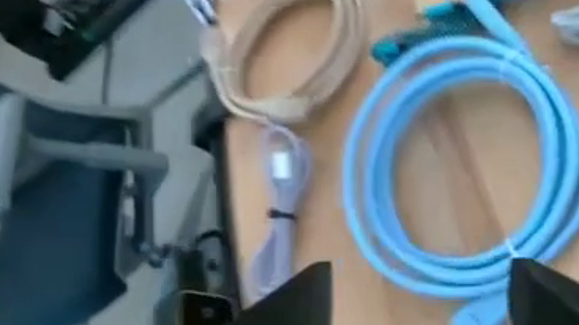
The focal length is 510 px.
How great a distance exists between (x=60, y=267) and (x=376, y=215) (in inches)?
42.12

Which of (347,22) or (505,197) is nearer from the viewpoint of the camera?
(505,197)

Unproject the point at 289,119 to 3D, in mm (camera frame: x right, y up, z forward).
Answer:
(2, 29, 357)

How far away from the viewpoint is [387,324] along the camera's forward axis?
0.272m

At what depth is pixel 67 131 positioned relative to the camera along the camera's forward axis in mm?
1171

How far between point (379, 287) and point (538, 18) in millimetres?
179

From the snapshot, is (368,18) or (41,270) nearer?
(368,18)

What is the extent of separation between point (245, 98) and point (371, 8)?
0.118m

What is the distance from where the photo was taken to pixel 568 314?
7.1 cm

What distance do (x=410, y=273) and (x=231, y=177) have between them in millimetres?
194

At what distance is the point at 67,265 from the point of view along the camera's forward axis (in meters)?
1.160

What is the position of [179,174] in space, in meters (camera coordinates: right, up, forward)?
(-0.371, -0.044, 1.838)

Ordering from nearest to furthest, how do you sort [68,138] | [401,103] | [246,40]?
[401,103] < [246,40] < [68,138]

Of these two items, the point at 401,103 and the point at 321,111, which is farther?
the point at 321,111

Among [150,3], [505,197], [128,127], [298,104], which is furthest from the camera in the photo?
[128,127]

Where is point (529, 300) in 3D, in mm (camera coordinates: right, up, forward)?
(44, -25, 86)

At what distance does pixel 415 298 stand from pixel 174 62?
231.1cm

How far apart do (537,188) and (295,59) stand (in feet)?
0.743

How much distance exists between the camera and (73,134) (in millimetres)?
1191

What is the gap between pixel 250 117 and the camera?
390mm

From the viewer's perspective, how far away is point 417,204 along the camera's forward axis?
0.938 ft

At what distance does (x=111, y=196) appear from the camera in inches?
47.04

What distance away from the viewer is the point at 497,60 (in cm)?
25.1
